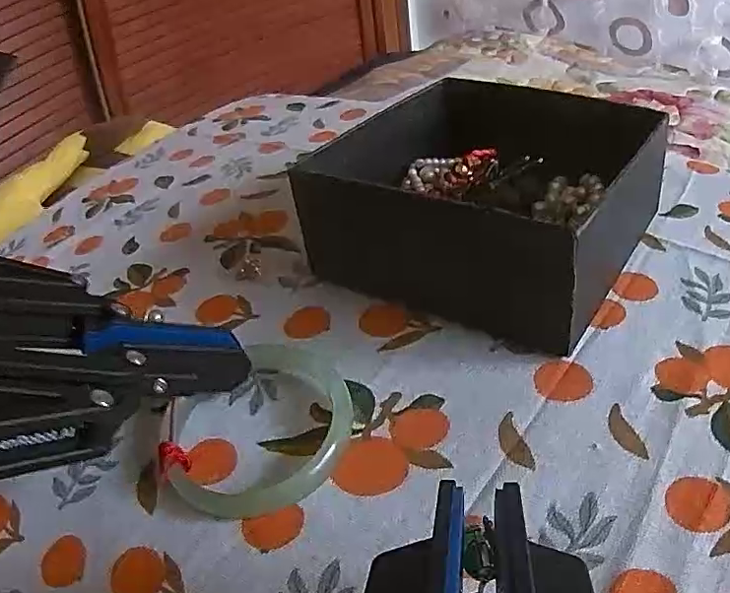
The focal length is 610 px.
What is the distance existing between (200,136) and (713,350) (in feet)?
1.373

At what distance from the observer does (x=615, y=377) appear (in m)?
0.203

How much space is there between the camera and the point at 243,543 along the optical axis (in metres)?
0.176

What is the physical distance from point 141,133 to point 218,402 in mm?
561

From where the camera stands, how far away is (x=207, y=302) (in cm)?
28.4

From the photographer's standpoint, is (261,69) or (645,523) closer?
(645,523)

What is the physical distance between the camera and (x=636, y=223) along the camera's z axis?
24.6 cm

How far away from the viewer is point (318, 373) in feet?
0.755

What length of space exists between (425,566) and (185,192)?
1.150 feet

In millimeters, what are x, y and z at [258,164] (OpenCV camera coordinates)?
(-75, -91, 408)

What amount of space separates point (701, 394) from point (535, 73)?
1.207 meters

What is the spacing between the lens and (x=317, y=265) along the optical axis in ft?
0.901

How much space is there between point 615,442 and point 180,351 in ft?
0.491

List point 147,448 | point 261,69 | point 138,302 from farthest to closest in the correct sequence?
point 261,69 > point 138,302 > point 147,448

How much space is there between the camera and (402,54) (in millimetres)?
1403

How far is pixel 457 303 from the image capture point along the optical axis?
0.762 feet

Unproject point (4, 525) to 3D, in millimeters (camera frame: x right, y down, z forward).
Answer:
(-146, 83, 195)

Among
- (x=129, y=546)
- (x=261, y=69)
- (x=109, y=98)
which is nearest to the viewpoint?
(x=129, y=546)

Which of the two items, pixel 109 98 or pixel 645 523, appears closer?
pixel 645 523

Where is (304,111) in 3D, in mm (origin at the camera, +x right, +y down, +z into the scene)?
(-52, -150, 480)

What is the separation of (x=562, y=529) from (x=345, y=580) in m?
0.065

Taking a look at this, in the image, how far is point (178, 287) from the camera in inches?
11.79

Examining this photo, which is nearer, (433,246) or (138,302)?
(433,246)
